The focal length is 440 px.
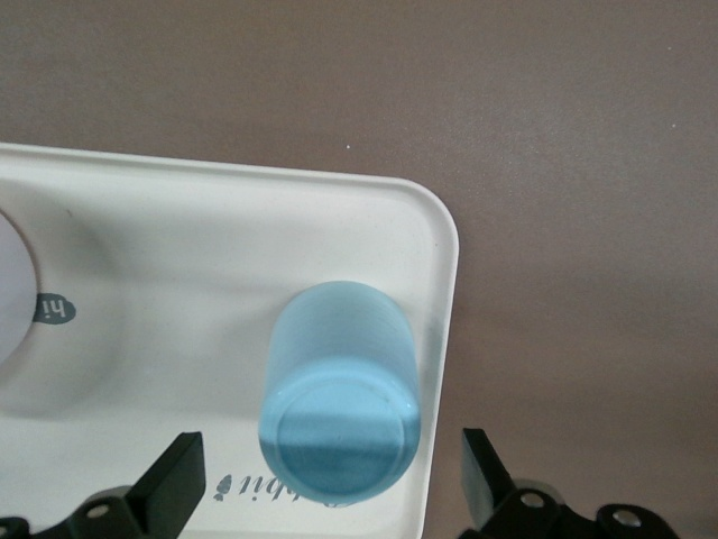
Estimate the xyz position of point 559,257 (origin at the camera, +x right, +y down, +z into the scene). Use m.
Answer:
(0.103, -0.009, 0.226)

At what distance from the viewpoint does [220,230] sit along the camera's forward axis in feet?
0.700

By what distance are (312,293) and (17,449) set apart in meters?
0.179

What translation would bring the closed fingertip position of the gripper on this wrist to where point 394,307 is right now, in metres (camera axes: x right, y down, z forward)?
(0.026, -0.046, 0.053)

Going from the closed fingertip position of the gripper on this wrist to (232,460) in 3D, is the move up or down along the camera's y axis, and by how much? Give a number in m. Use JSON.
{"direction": "down", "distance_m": 0.039}

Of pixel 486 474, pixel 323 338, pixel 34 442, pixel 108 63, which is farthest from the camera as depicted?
pixel 34 442

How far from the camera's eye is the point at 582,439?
0.808ft

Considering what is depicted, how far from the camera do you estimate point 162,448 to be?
23.3cm

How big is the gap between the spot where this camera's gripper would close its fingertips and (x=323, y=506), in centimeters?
10.5

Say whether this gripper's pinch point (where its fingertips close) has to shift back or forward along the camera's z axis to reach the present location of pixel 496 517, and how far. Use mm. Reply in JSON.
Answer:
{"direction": "back", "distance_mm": 65}

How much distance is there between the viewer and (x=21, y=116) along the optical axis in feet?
0.657

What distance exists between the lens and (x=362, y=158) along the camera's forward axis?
8.35 inches

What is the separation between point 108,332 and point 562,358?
0.786ft

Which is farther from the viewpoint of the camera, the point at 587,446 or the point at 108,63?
the point at 587,446

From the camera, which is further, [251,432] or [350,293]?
[251,432]

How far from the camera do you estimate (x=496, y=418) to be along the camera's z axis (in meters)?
0.241

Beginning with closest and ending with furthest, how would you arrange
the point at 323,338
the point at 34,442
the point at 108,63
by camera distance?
1. the point at 323,338
2. the point at 108,63
3. the point at 34,442

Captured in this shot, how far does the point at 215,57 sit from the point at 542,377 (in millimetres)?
232

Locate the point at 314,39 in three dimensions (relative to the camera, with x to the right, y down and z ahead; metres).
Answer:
(-0.022, -0.109, 0.201)

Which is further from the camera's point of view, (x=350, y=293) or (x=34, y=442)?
(x=34, y=442)

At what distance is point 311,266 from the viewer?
8.60 inches

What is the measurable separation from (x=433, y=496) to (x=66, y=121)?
0.272 m

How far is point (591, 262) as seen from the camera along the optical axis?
8.96 inches

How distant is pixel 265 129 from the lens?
207 millimetres

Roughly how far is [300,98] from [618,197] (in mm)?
168

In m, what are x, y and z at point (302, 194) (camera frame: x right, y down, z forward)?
(-0.029, -0.039, 0.212)

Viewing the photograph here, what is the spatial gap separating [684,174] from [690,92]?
4.0cm
